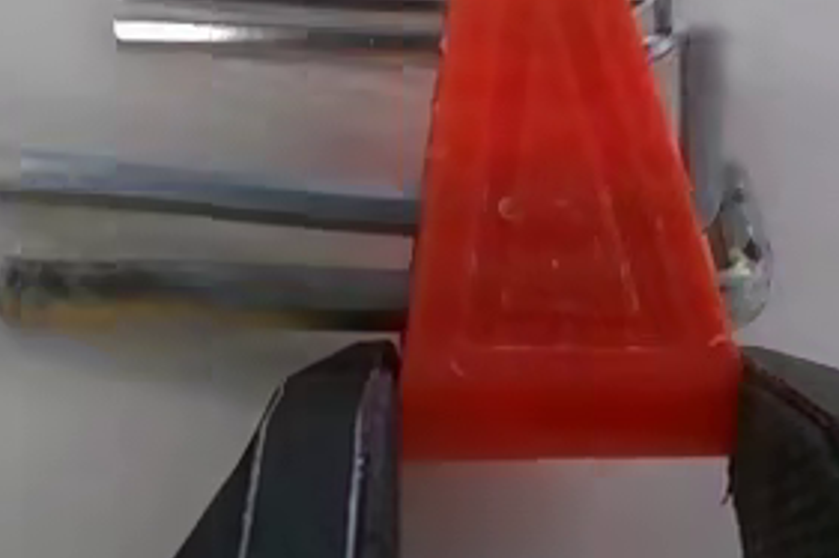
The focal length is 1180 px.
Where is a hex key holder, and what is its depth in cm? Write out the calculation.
Location: (565, 198)
Endpoints: (422, 196), (691, 196)
Size in the image = 691 - 422 = 269 px
Real size ≈ 2.2 cm
Distance = focal length · real size / size in the image = 1180 · 2.2 / 269 = 9.7 cm
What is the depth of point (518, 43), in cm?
10.7
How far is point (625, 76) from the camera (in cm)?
10.6
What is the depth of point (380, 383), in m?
0.09
